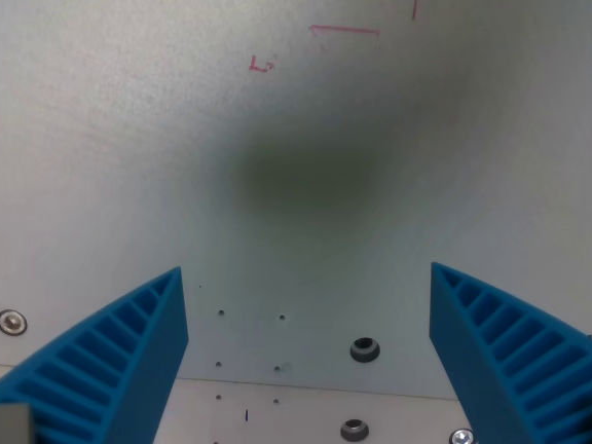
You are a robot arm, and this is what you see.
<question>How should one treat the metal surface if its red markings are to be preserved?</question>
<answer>Avoid rubbing or wiping the markings.</answer>
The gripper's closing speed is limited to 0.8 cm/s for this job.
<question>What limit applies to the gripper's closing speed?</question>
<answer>0.8 cm/s</answer>
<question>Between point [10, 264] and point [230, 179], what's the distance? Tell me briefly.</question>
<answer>In the real scene, point [10, 264] and point [230, 179] are separated by 14.0 cm, point to point.</answer>
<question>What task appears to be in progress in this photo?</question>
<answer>No specific task is evident; the open gripper is simply positioned over a mostly bare surface.</answer>
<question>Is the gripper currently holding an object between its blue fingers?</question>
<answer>No, there is nothing between the blue fingers.</answer>
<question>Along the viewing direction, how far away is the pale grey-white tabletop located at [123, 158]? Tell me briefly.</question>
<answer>The pale grey-white tabletop located at [123, 158] sits 33.9 cm from the camera.</answer>
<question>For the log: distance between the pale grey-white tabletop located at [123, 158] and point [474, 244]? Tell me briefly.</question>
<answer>Straight-line distance, the pale grey-white tabletop located at [123, 158] to point [474, 244]: 20.2 cm.</answer>
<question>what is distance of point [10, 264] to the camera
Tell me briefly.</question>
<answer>From the lens, point [10, 264] is about 36.4 cm away.</answer>
